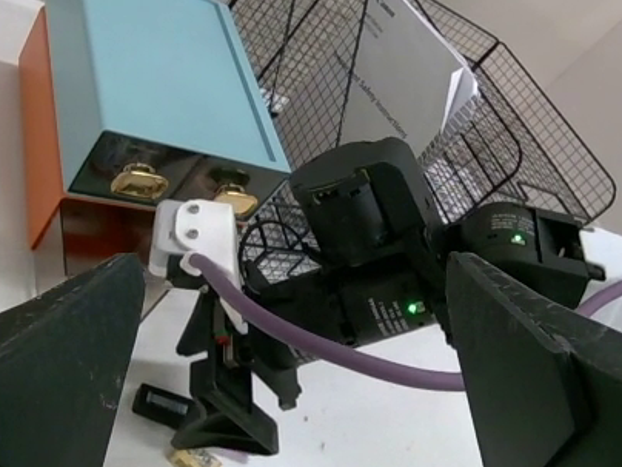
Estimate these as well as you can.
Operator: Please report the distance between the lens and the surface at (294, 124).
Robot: 70.5cm.
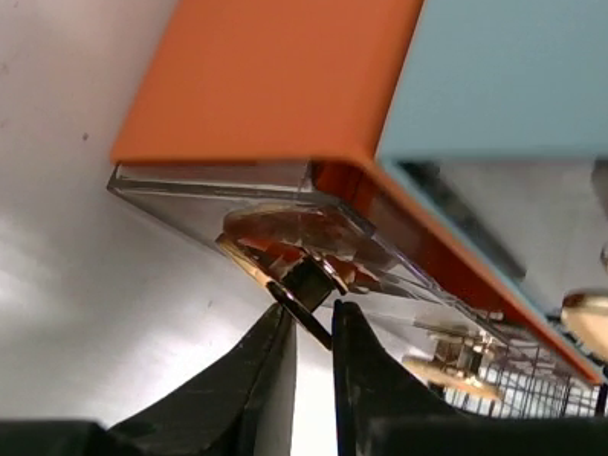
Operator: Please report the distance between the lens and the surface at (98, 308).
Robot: 14.2cm.
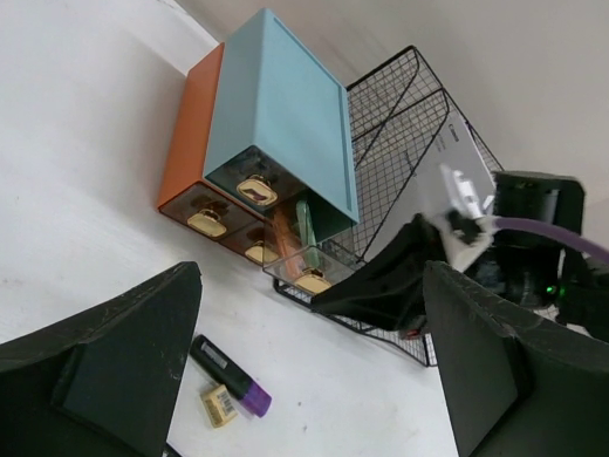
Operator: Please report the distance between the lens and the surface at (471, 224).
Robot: 30.7cm.
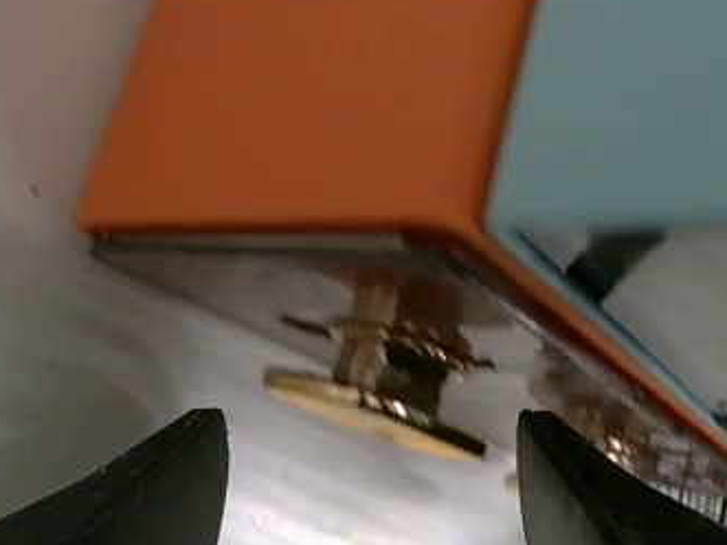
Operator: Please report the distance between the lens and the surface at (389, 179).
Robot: 9.5cm.
